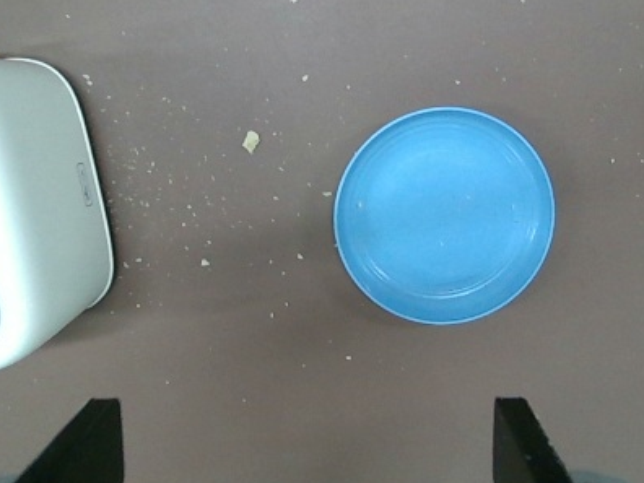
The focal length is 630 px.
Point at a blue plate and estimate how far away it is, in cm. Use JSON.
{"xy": [444, 205], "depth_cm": 58.1}
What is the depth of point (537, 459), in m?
0.12
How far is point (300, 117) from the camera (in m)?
0.57
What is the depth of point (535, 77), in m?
0.57
